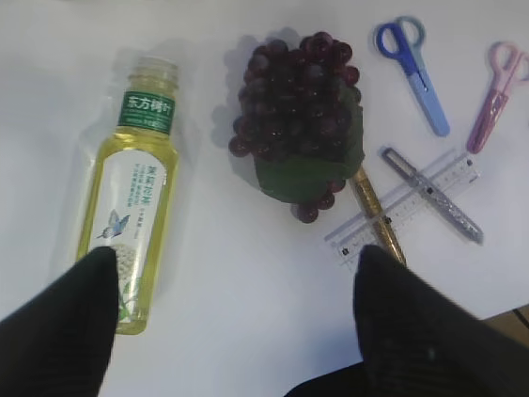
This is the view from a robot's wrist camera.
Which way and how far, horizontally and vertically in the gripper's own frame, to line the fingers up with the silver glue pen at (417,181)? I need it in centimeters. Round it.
right 17cm, then down 10cm

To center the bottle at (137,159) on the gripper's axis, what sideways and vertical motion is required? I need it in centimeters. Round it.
left 7cm, then down 5cm

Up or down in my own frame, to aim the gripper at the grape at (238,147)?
down

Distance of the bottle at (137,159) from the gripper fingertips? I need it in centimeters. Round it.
22cm

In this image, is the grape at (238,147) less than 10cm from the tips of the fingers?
nope

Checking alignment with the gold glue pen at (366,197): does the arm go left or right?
right

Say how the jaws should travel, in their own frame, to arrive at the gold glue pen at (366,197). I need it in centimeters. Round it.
right 12cm, then down 11cm, then forward 28cm

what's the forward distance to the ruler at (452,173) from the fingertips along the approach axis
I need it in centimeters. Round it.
31cm

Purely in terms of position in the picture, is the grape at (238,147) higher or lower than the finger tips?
higher

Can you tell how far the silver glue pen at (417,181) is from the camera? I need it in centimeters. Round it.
43cm

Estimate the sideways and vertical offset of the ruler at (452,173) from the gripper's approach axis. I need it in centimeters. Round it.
right 21cm, then down 10cm

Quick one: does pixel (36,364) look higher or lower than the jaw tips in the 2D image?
lower

